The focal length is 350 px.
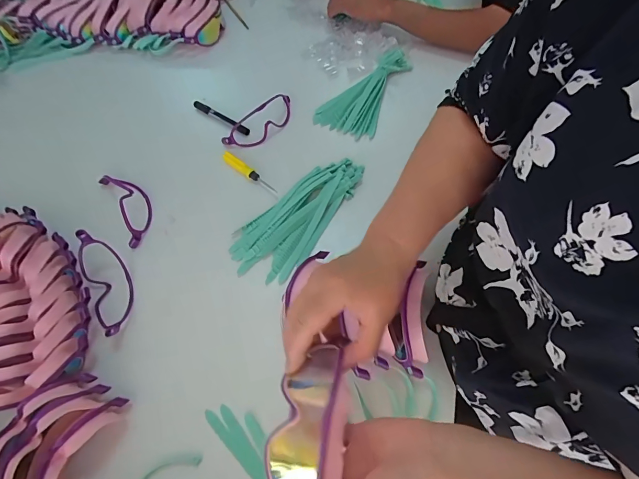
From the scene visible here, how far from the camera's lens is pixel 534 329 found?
26.9 centimetres

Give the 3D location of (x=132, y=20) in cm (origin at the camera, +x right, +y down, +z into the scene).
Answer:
(-41.0, -47.9, 77.5)

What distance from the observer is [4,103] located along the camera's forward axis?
74.2cm

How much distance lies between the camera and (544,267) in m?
0.236

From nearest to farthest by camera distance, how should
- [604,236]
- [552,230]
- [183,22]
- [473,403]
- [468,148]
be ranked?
[604,236]
[552,230]
[468,148]
[473,403]
[183,22]

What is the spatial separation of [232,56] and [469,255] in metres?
0.715

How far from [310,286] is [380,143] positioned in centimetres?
51.9

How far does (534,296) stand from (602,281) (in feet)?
0.265

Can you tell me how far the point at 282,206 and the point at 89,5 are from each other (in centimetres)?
69.0

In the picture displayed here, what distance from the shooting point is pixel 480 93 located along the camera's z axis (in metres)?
0.320

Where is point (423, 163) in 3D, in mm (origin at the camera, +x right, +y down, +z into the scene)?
(112, -82, 379)

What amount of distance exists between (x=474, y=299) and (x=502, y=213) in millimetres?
119

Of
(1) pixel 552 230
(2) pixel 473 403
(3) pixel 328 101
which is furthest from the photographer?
(3) pixel 328 101

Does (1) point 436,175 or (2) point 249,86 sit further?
(2) point 249,86

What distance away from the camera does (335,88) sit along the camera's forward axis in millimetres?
701

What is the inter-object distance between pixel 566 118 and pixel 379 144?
0.553m

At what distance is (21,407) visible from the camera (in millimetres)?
427

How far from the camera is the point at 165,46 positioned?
30.29 inches

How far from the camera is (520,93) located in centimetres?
26.7

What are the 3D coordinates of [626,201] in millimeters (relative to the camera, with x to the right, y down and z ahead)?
(158, -20, 183)

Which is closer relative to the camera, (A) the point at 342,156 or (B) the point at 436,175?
(B) the point at 436,175

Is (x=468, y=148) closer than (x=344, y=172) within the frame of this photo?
Yes

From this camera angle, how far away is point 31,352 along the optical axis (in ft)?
1.526
